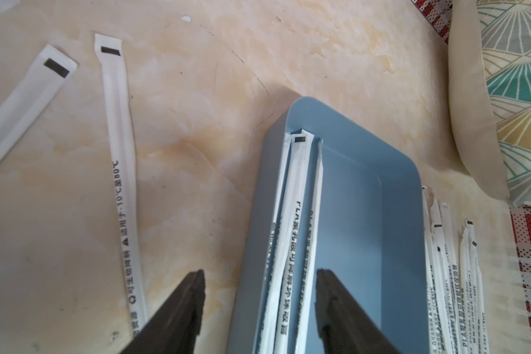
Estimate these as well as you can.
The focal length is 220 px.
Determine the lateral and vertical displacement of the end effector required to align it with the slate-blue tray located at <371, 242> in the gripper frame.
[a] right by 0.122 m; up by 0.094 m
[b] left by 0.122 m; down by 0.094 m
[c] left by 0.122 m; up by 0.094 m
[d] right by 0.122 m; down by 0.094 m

d

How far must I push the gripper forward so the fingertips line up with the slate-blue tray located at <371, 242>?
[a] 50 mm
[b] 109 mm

b

